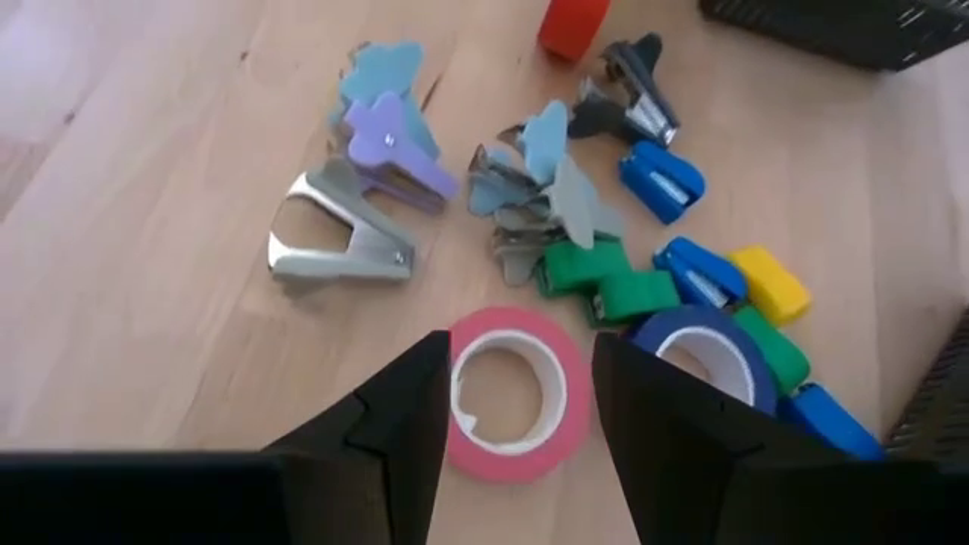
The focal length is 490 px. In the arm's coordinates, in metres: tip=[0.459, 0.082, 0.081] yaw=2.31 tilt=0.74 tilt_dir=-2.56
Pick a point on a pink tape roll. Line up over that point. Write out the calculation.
Pink tape roll: at (512, 457)
Where the gripper would land: (477, 402)
Offset right in the picture ≈ 0.009 m
Offset up in the picture ≈ -0.020 m
Picture right, in the arm's axes = (cos(yaw), sin(yaw)) = (cos(2.31), sin(2.31)) = (-0.674, 0.739)
Picture up, in the arm's axes = (-sin(yaw), cos(yaw)) = (-0.739, -0.674)
Move = offset right × picture right + offset up × picture up = 0.009 × (-0.674, 0.739) + (-0.020) × (-0.739, -0.674) = (0.009, 0.020) m
Target = tip + move = (0.459, 0.082) + (0.009, 0.020) = (0.468, 0.102) m
Distance to move = √(0.009² + 0.020²) = 0.022 m
Lined up already (within 0.02 m)? 0.022 ≥ 0.02, so no
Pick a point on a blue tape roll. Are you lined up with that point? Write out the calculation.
Blue tape roll: at (712, 351)
Where the gripper would land: (477, 402)
Offset right in the picture ≈ 0.095 m
Offset up in the picture ≈ 0.021 m
Picture right, in the arm's axes = (cos(yaw), sin(yaw)) = (cos(2.31), sin(2.31)) = (-0.674, 0.739)
Picture up, in the arm's axes = (-sin(yaw), cos(yaw)) = (-0.739, -0.674)
Move = offset right × picture right + offset up × picture up = 0.095 × (-0.674, 0.739) + 0.021 × (-0.739, -0.674) = (-0.080, 0.056) m
Target = tip + move = (0.459, 0.082) + (-0.080, 0.056) = (0.379, 0.138) m
Distance to move = √((-0.080)² + 0.056²) = 0.098 m
Lined up (within 0.02 m)? 0.098 ≥ 0.02, so no
